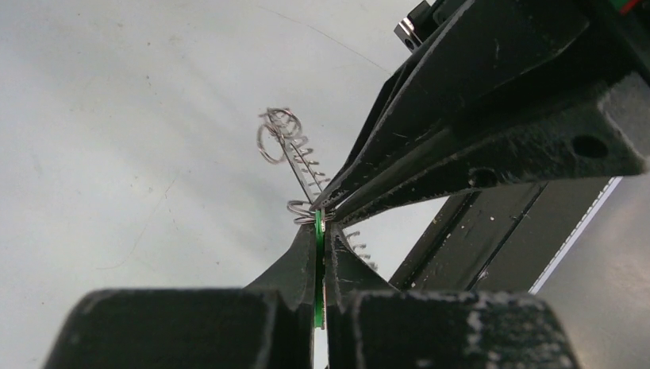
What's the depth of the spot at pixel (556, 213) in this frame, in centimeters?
It's about 42.0 centimeters away.
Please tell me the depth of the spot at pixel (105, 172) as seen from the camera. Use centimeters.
Roughly 47.3 centimeters from the viewpoint.
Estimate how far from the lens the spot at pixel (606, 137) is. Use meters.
It's roughly 0.080 meters from the lens.
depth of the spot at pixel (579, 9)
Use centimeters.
7.4 centimeters or so.
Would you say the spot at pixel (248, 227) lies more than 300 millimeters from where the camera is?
Yes
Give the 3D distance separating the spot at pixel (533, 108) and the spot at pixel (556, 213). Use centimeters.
Estimated: 40.9 centimeters.
